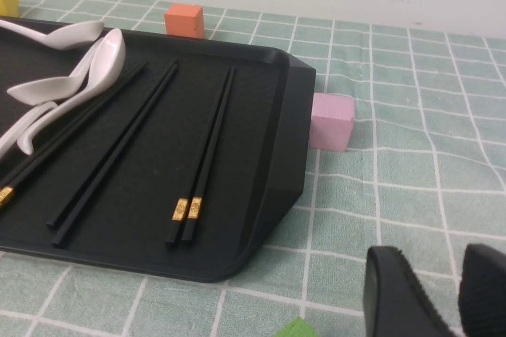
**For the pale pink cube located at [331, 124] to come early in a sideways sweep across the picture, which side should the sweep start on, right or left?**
Right.

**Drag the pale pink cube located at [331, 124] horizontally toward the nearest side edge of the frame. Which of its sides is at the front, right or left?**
Right.

